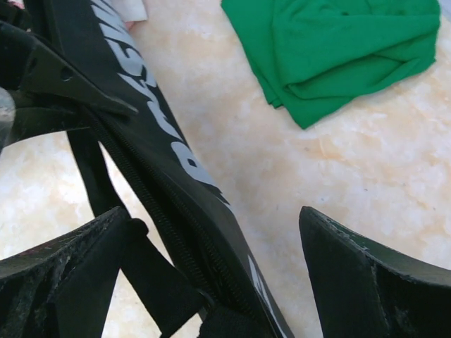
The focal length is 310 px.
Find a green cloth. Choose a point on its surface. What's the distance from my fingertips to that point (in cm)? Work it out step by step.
Where the fingertips would meet: pixel (214, 213), depth: about 14.9 cm
Green cloth: pixel (332, 48), depth: about 36.3 cm
Forward = object depth - fingertip depth = 36.3 - 14.9 = 21.4 cm
Right of the fingertips: about 13.7 cm
Down from the fingertips: about -16.7 cm
Distance = sqrt(forward^2 + right^2 + down^2) = sqrt(21.4^2 + 13.7^2 + (-16.7)^2) = 30.4 cm
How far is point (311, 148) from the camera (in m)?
0.390
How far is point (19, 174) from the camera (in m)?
0.417
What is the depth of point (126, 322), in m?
0.371
